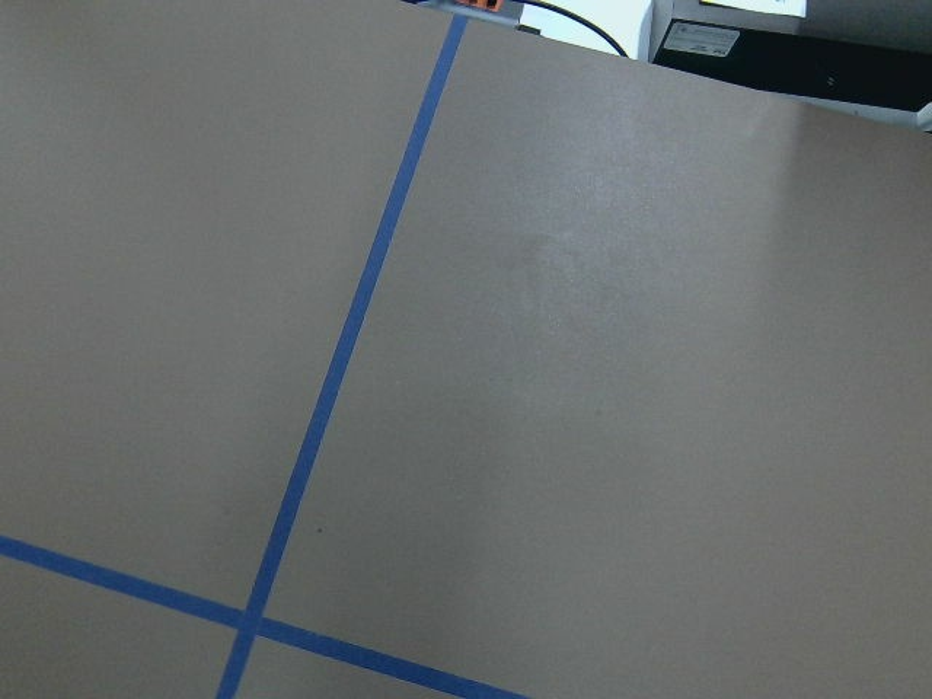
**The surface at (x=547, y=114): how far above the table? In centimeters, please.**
About 0.0 centimeters.

